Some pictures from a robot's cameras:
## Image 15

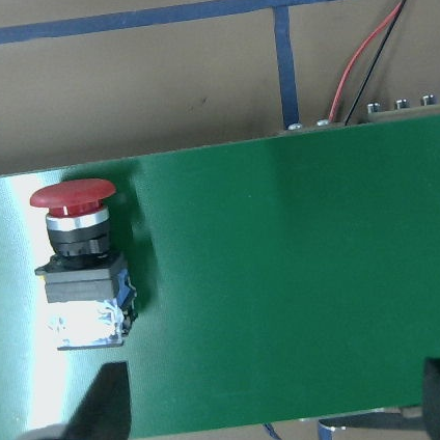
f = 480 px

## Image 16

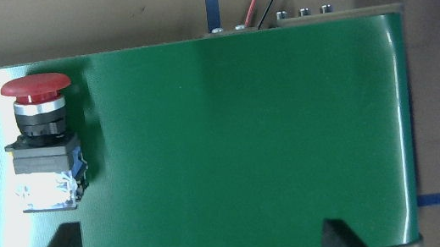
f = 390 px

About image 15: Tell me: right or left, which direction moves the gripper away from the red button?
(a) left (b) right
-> (b) right
